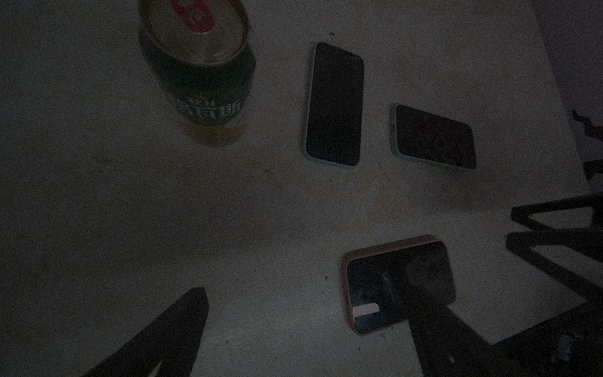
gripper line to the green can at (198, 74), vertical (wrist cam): 3.3 inches up
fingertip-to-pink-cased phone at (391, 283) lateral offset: 4.0 inches to the right
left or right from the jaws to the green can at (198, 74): left
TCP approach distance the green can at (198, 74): 2.5 inches
